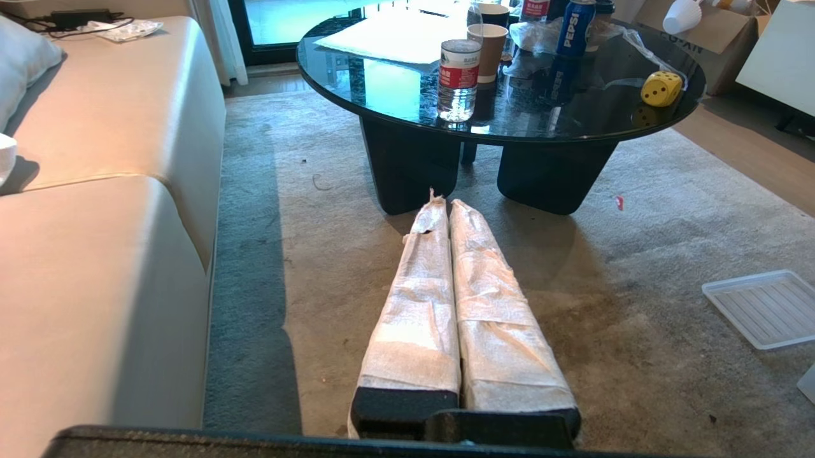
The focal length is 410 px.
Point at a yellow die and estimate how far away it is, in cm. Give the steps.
Location: (663, 88)
Endpoints: (657, 107), (666, 71)
Size in the image = √((666 - 657)² + (107 - 71)²) = 37 px
True size ≈ 6.5 cm
Distance = focal length · true size / size in the image = 410 · 6.5 / 37 = 72.0 cm
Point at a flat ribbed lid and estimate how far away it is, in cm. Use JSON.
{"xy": [761, 307], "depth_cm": 97.8}
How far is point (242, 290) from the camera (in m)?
1.00
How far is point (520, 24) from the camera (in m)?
0.98
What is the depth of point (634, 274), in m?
1.05
